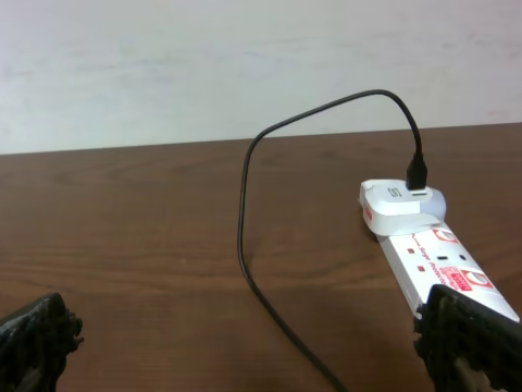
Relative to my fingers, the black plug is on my right.
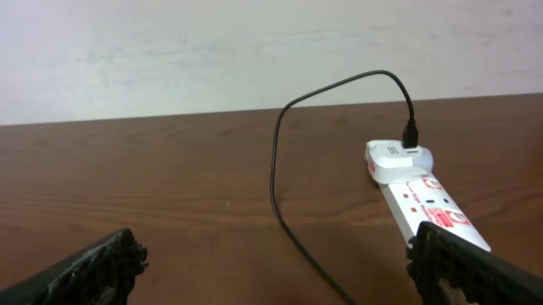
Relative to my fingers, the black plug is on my right.
